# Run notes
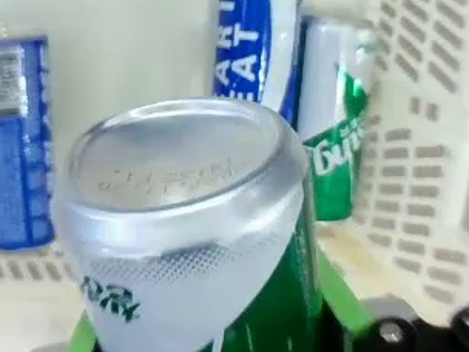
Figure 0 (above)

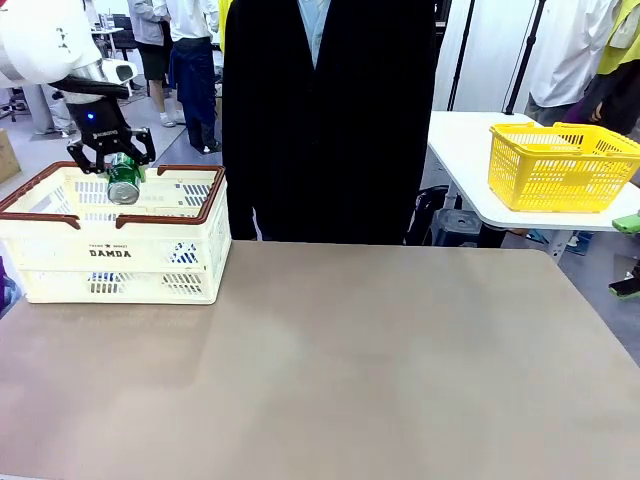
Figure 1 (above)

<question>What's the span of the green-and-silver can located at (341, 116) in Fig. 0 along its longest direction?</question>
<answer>13.1 cm</answer>
